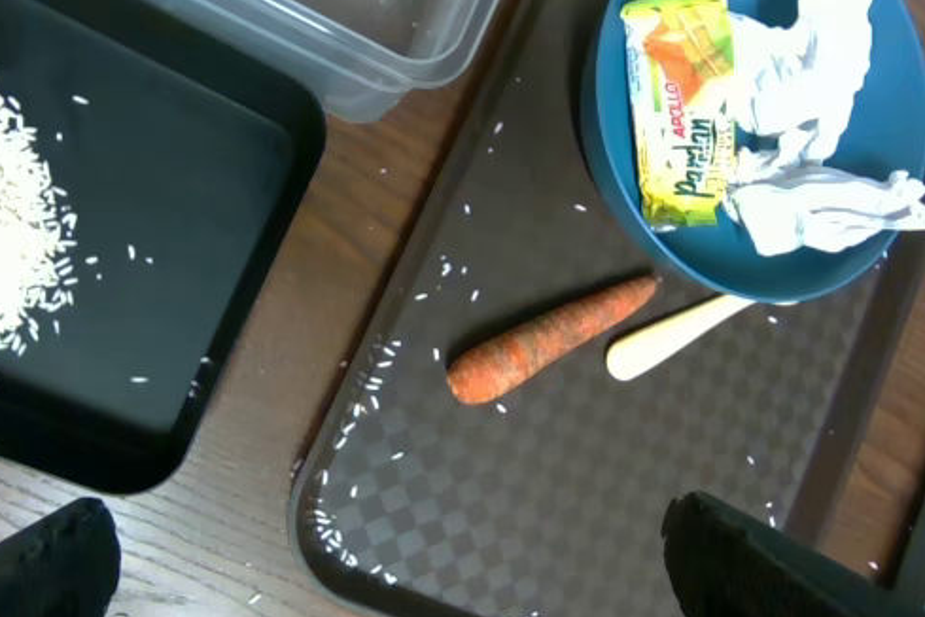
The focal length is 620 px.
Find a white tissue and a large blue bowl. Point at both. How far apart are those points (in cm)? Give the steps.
White tissue: pixel (821, 209), depth ≈ 32.0 cm
Large blue bowl: pixel (884, 142), depth ≈ 33.5 cm
Gap across the image ≈ 6.0 cm
Depth gap = 33.5 − 32.0 = 1.5 cm
Total distance = √(gap across the image² + depth gap²) = √(6.0² + 1.5²) = 6.2 cm
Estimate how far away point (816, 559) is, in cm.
6.9
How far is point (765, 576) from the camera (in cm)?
7.1
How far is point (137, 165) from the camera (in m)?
0.279
